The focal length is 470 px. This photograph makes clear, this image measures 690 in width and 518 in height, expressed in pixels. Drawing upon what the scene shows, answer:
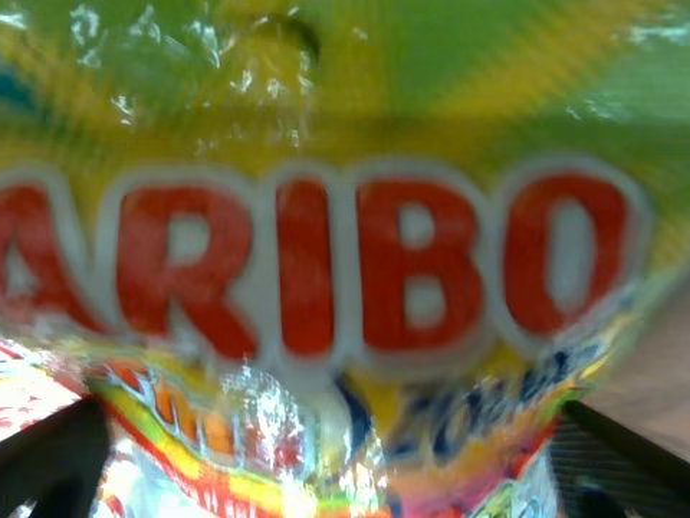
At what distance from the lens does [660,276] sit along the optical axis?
0.086 m

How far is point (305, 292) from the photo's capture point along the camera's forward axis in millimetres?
67

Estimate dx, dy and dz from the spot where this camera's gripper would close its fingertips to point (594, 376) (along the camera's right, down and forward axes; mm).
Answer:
(57, -9, 4)

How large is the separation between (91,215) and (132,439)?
1.69 inches

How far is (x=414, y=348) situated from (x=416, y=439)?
16 mm

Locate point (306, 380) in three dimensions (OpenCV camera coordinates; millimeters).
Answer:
(-6, 18, 68)

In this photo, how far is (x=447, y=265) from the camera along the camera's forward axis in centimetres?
6.9

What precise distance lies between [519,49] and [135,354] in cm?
7.1

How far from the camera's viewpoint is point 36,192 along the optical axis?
65mm

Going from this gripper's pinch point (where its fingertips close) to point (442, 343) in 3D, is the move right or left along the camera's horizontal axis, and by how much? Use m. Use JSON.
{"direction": "right", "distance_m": 0.019}

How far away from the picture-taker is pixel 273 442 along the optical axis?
2.86 inches

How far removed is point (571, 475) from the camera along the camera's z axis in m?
0.089

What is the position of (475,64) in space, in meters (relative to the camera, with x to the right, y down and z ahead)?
(0.019, -0.028, 0.067)

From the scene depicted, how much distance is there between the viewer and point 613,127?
7.3cm

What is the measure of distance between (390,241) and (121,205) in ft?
0.128

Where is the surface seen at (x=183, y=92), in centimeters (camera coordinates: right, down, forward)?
(-2.4, -2.4, 6.7)

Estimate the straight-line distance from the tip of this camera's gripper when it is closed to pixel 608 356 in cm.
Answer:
6.0

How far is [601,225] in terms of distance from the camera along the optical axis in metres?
0.076

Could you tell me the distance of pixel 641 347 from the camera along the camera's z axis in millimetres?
99

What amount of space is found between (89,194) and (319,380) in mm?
43
